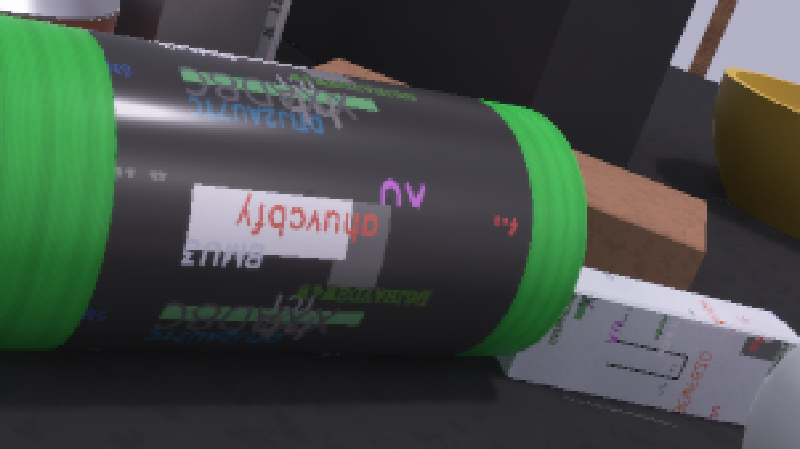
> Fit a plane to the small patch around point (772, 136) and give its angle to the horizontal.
78°
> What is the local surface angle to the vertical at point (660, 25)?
0°
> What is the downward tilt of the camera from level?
19°
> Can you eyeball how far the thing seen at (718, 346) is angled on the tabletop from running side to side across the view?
12°
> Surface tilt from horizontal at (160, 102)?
33°
